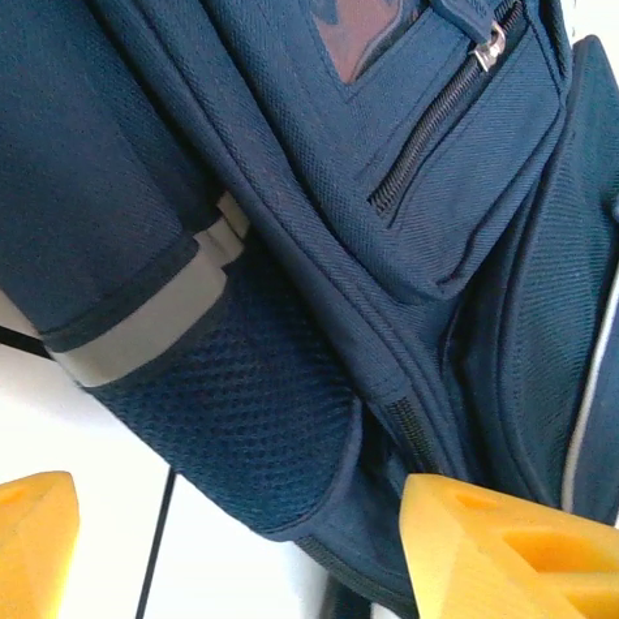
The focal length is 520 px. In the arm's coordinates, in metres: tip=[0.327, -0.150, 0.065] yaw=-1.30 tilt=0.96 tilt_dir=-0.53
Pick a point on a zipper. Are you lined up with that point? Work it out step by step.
Zipper: pixel (489, 29)
Spot straight below the gripper: (87, 464)
Offset right in the image ≈ 0.084 m
Offset up in the image ≈ 0.125 m
Image right, in the arm's axes = (cos(yaw), sin(yaw)) = (cos(-1.30), sin(-1.30)) = (0.267, -0.964)
Image up, in the arm's axes = (-sin(yaw), cos(yaw)) = (0.964, 0.267)
Move = offset right · image right + offset up · image up = 0.084 · (0.267, -0.964) + 0.125 · (0.964, 0.267) = (0.143, -0.048) m
Target = tip + move = (0.327, -0.150) + (0.143, -0.048) = (0.470, -0.198) m
Length of the move = √(0.143² + (-0.048)²) = 0.151 m
Lined up (within 0.02 m)? 0.151 ≥ 0.02, so no
